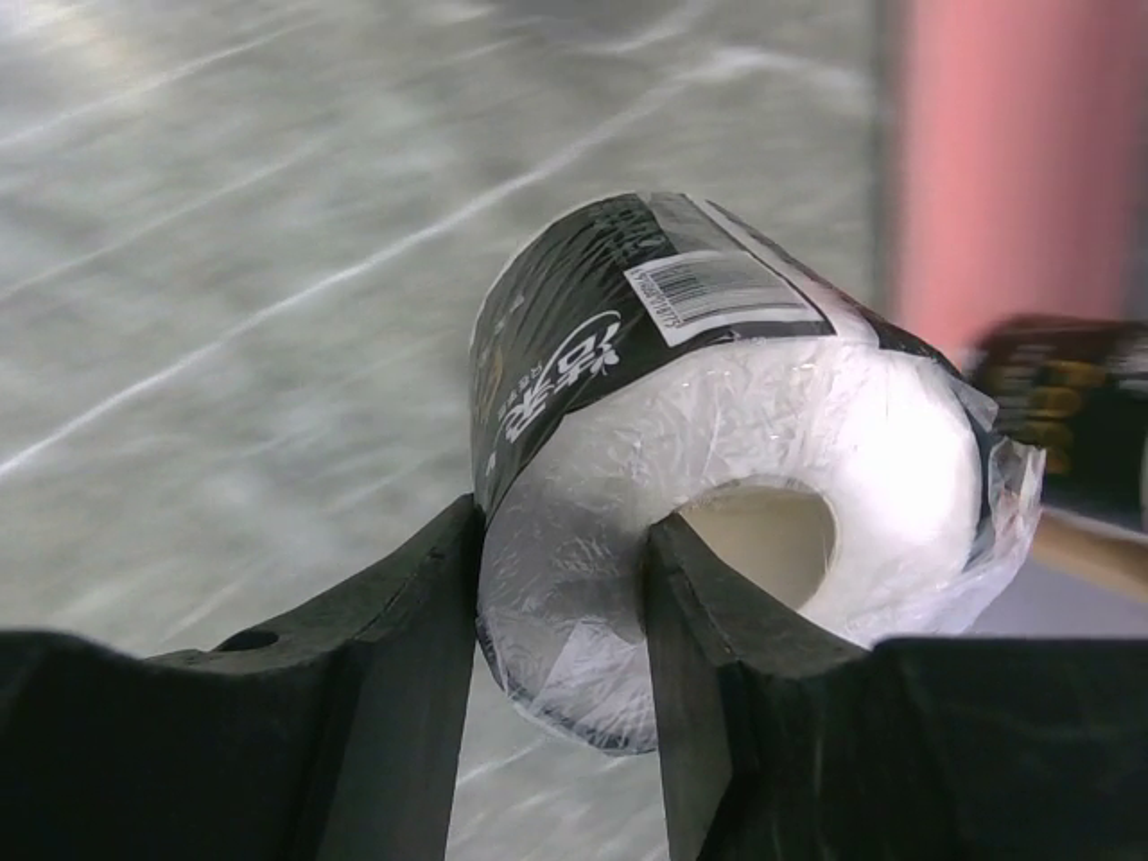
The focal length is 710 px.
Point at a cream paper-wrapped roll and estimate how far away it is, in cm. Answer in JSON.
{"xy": [664, 366], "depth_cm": 11.4}
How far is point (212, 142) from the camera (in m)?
0.220
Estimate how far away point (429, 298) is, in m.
0.263
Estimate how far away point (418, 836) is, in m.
0.091
